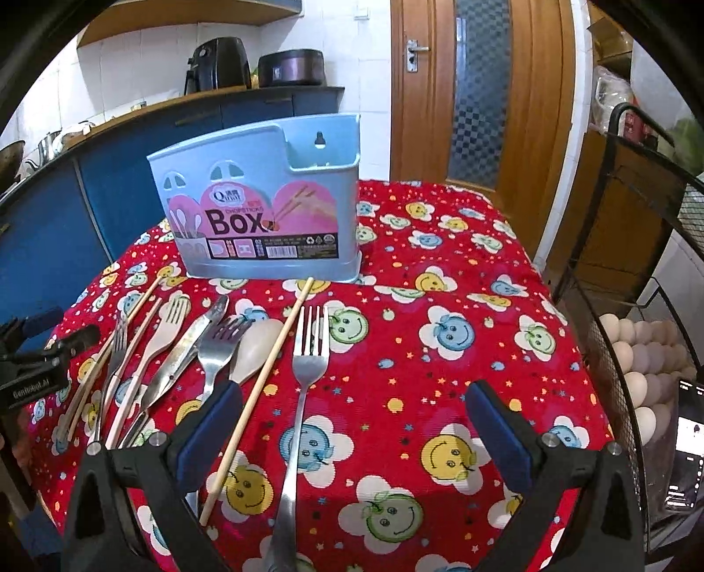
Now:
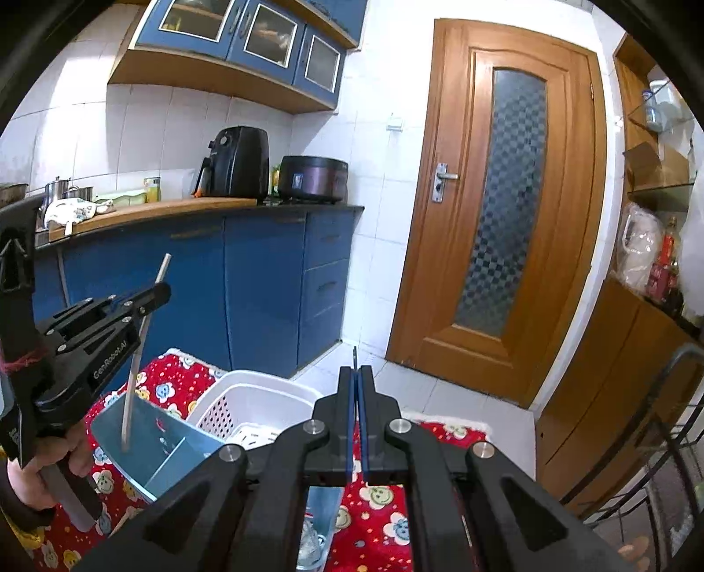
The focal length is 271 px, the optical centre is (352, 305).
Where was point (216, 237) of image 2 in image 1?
[215, 119]
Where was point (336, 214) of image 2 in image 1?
[320, 94]
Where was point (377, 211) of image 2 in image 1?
[358, 89]
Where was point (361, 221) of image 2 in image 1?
[343, 100]
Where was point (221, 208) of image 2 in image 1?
[217, 93]
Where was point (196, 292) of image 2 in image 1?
hidden
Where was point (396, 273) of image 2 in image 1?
[385, 140]
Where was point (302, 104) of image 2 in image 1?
[268, 13]
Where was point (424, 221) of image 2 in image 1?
[403, 89]
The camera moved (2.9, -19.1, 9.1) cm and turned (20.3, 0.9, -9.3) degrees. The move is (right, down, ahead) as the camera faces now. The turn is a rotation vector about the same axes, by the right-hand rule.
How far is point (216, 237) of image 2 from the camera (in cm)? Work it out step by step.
Same point in image 1: (215, 119)
Lens distortion: too large to triangulate
Depth ≈ 65.2 cm
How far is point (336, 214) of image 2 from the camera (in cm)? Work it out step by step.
Same point in image 1: (320, 94)
Lens distortion: too large to triangulate
Depth ≈ 115.2 cm
